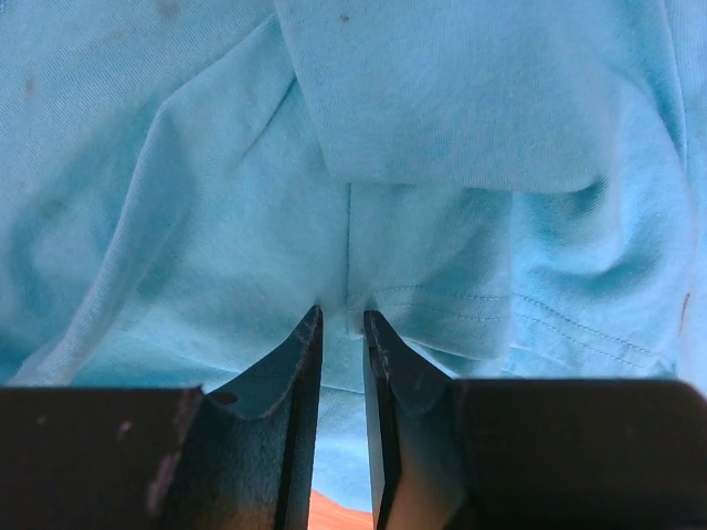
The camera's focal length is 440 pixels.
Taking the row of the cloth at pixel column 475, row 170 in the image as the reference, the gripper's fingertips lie below it.
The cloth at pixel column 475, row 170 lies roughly 0.066 m from the fingertips.
